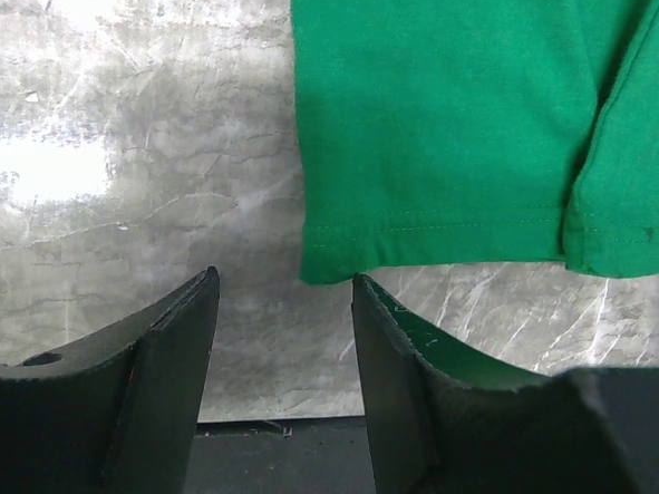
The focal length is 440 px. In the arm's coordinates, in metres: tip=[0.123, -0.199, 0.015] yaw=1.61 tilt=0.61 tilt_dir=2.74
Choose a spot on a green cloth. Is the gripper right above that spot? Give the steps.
Green cloth: pixel (476, 95)
Going straight down, the gripper lands at: (277, 270)
Error right in the image: about 0.068 m
Error up in the image: about 0.060 m
Image right, in the arm's axes = (cos(yaw), sin(yaw)) = (cos(1.61), sin(1.61)) = (-0.039, 0.999)
Image up, in the arm's axes = (-sin(yaw), cos(yaw)) = (-0.999, -0.039)
Move = error right * image right + error up * image up = 0.068 * (-0.039, 0.999) + 0.060 * (-0.999, -0.039) = (-0.063, 0.066) m
New position = tip + move = (0.123, -0.199) + (-0.063, 0.066) = (0.060, -0.133) m
Length of the move = sqrt((-0.063)^2 + 0.066^2) = 0.091 m
Lined up (within 0.02 m)? 0.091 >= 0.02, so no
